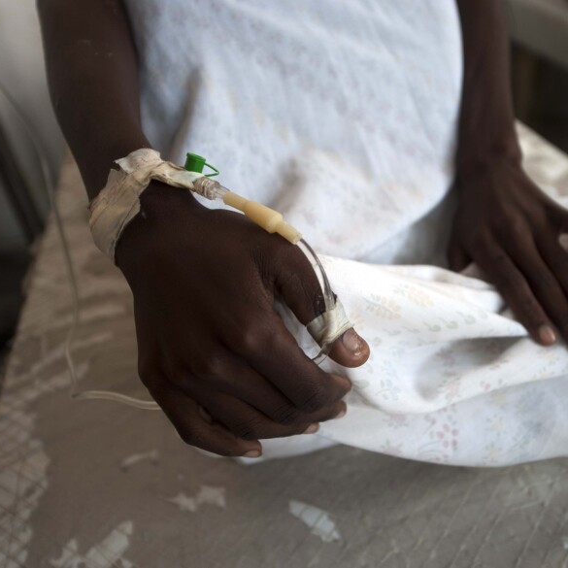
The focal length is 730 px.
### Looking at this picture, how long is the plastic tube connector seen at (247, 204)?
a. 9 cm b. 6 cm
b. 6 cm

